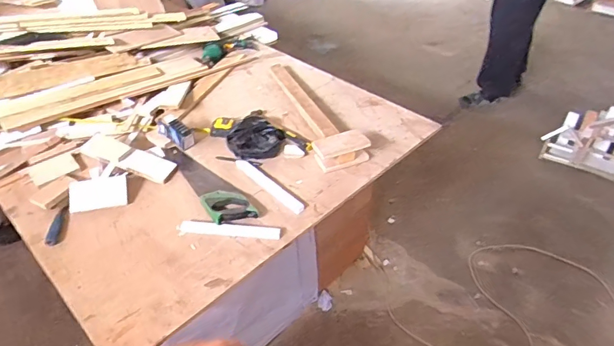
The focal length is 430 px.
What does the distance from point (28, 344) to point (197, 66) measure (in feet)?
4.645

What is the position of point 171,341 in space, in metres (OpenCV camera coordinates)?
(-0.438, 0.544, 1.372)

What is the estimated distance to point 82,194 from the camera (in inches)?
48.65

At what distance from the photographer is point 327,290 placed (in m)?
1.886

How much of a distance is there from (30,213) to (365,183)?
0.954 m

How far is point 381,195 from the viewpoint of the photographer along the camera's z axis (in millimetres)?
2251

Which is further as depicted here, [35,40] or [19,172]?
[35,40]

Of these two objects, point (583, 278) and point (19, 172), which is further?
point (583, 278)

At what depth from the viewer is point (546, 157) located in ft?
8.189

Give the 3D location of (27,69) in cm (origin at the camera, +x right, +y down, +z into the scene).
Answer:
(-103.0, -38.2, 157.2)

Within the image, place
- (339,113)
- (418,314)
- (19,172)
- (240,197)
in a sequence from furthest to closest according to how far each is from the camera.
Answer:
(418,314) → (339,113) → (19,172) → (240,197)

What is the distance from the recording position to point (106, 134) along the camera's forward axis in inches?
54.49

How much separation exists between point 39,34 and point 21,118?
521 millimetres

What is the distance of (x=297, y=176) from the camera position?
4.386 feet

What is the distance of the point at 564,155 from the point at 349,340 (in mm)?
1630

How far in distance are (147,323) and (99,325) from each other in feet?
0.339

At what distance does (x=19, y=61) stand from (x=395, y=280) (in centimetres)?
179.7

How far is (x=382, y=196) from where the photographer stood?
225.4 centimetres

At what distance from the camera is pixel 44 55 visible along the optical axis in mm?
1647

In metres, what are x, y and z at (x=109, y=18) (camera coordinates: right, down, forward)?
(-0.846, -0.663, 1.824)

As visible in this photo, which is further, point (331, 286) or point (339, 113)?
point (331, 286)

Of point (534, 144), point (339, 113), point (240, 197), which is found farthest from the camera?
point (534, 144)

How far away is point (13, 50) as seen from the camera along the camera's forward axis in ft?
5.120
